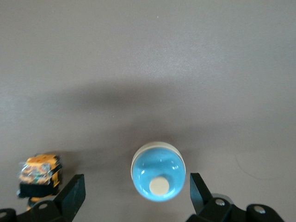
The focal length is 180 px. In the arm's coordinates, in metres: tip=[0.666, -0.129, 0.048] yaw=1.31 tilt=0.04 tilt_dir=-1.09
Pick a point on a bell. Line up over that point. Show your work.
Bell: pixel (158, 171)
Where the gripper would land: (139, 164)
Offset right in the picture ≈ 0.021 m
Offset up in the picture ≈ -0.005 m
Picture right, in the arm's axes = (cos(yaw), sin(yaw)) = (cos(1.31), sin(1.31)) = (0.258, 0.966)
Picture up, in the arm's axes = (-sin(yaw), cos(yaw)) = (-0.966, 0.258)
Move = offset right × picture right + offset up × picture up = 0.021 × (0.258, 0.966) + (-0.005) × (-0.966, 0.258) = (0.010, 0.019) m
Target = tip + move = (0.666, -0.129) + (0.010, 0.019) = (0.676, -0.110) m
Length of the move = √(0.010² + 0.019²) = 0.021 m
Lined up before moving (within 0.02 m)? 0.021 ≥ 0.02, so no
